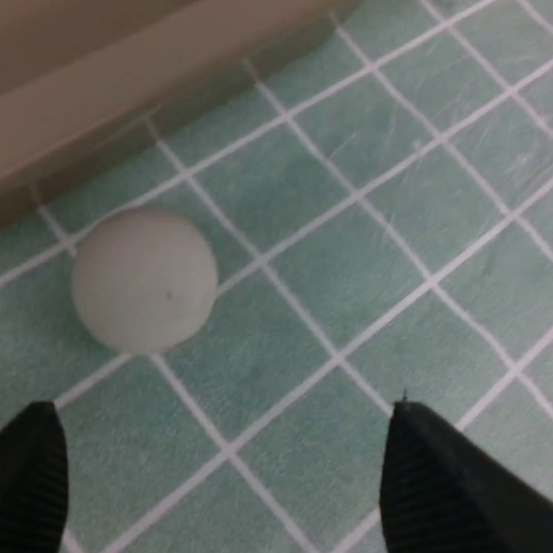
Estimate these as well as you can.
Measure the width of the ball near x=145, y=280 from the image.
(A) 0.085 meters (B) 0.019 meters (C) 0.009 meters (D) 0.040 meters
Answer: D
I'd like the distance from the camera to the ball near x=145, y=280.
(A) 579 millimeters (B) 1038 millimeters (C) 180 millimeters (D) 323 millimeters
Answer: C
